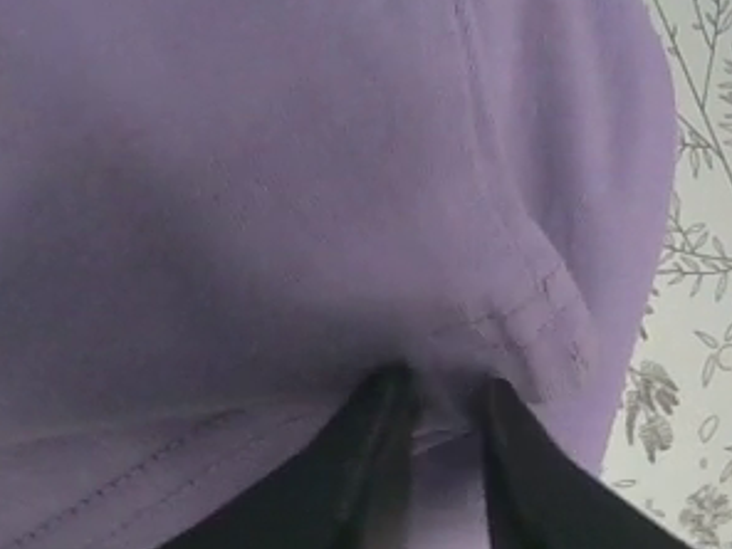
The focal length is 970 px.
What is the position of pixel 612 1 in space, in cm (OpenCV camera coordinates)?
(4.2, -4.7, 16.3)

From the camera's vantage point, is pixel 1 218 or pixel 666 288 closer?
pixel 1 218

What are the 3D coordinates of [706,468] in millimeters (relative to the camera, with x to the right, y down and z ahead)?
(109, 62, 302)

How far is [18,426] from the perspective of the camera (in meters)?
0.141

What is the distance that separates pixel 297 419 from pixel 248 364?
1.3 cm

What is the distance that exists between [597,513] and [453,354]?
57mm

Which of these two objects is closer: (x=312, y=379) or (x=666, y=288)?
(x=312, y=379)

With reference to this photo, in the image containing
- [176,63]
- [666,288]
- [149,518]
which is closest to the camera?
[176,63]

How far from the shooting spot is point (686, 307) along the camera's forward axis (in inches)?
11.27

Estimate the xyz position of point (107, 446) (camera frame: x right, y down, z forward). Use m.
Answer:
(-0.038, 0.025, 0.146)

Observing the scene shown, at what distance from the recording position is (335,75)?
135 mm

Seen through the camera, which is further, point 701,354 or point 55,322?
point 701,354

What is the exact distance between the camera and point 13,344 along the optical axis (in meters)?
0.137

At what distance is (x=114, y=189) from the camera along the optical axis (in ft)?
0.433

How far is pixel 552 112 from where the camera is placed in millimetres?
161

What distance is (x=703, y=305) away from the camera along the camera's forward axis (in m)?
0.287

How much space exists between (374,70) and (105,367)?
0.185 ft

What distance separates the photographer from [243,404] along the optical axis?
0.145m

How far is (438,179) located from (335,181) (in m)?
0.015

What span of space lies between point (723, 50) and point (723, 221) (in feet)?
0.163

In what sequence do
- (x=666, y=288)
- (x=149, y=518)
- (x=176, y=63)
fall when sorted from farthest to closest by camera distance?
(x=666, y=288), (x=149, y=518), (x=176, y=63)

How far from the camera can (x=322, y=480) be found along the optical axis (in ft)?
0.327
